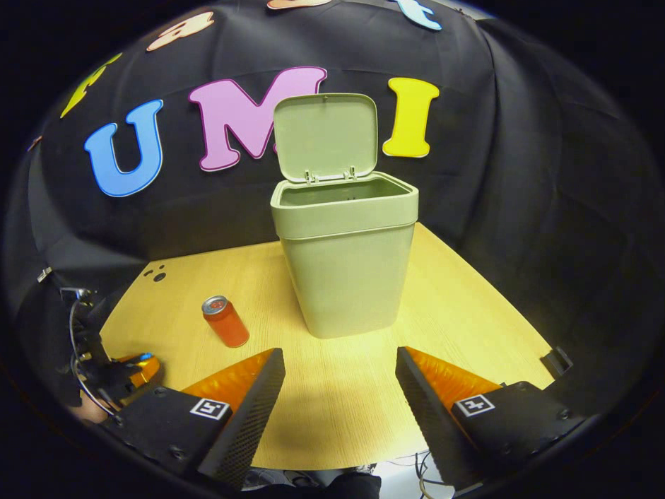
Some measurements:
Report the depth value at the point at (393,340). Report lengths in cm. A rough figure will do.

Approximately 38 centimeters.

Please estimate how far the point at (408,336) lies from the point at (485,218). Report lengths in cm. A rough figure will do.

Approximately 64 centimeters.

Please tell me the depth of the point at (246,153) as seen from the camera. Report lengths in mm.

Approximately 521 millimeters.

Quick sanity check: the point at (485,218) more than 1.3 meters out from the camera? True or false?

False.

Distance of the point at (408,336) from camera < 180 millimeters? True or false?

False.

